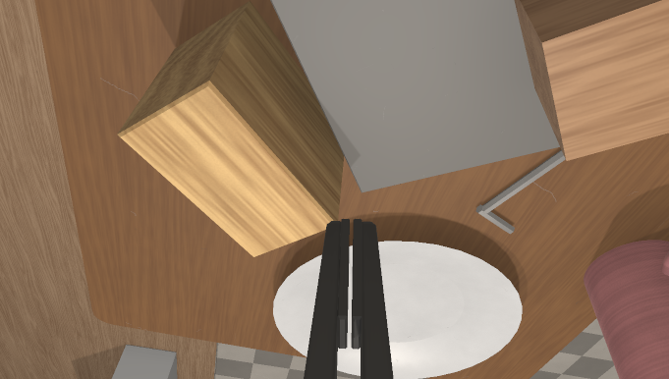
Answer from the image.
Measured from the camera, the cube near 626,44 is 14.7 centimetres away.
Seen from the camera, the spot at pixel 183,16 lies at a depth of 25.3 centimetres.
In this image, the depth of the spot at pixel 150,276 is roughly 41.1 centimetres.
